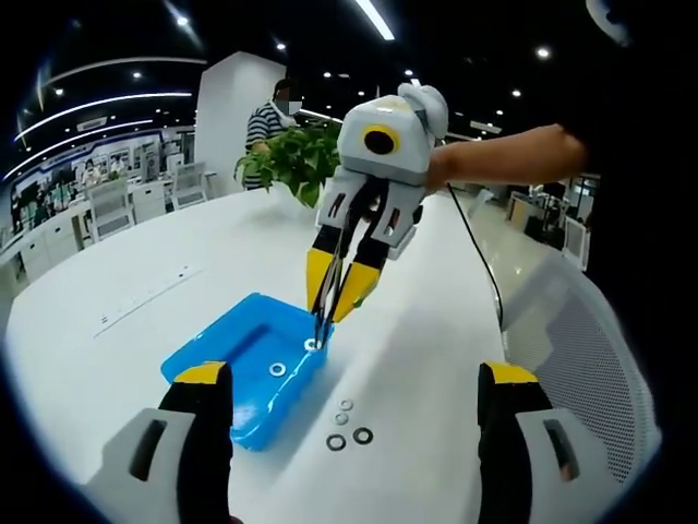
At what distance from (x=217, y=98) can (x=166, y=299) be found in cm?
341.3

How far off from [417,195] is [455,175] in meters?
0.106

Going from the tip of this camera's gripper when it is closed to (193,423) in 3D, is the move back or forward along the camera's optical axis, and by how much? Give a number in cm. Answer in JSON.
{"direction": "back", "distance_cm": 6.9}

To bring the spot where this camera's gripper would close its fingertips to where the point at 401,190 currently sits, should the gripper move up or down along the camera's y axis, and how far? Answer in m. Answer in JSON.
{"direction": "up", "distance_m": 0.121}

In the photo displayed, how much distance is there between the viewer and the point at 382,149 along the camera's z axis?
156mm

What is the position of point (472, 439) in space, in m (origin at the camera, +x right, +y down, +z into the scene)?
(0.126, 0.187, 0.166)

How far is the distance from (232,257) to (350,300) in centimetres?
41.4

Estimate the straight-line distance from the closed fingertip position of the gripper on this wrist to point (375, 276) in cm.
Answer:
7.1

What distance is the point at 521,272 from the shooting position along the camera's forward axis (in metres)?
2.489

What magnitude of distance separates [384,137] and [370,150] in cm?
1.8

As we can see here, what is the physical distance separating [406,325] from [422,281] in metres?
0.155

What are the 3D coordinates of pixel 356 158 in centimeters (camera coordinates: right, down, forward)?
(0.2, -8.8, 18.0)

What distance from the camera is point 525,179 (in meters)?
0.227

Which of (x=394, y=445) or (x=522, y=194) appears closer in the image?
(x=394, y=445)

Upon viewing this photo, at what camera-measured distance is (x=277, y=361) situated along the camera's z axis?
24.8 centimetres

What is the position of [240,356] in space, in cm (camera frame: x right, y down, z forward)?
(-14.0, 11.5, 24.3)

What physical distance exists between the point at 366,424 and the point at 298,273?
0.315 metres

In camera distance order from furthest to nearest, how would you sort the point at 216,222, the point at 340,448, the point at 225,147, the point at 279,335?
the point at 225,147, the point at 216,222, the point at 279,335, the point at 340,448

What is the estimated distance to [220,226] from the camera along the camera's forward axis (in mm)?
641

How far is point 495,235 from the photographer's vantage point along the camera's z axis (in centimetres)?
379.8

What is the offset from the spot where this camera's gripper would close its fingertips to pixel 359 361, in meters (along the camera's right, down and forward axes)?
(0.003, 0.064, 0.152)

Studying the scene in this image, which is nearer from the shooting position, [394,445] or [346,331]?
[394,445]

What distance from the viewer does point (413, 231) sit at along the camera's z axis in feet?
0.599

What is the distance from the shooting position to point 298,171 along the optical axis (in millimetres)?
625

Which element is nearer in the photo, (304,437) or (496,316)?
(304,437)

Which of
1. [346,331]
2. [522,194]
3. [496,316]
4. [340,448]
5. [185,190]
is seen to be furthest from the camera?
[522,194]

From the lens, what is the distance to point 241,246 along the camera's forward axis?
1.726ft
